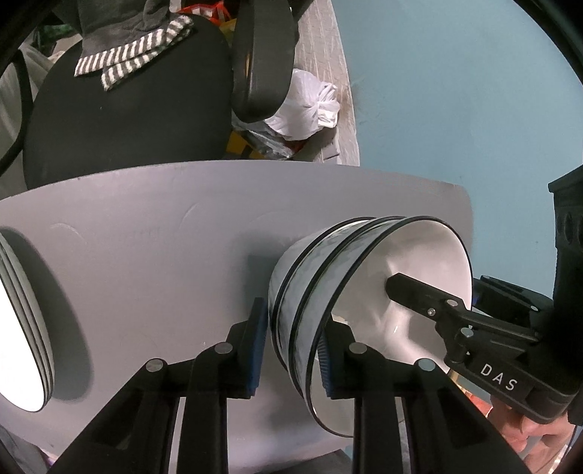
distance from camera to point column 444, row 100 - 10.4in
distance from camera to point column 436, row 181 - 8.8in
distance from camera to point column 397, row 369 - 2.6in
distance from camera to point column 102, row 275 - 4.7in
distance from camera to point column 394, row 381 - 2.5in
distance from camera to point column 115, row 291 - 4.9in
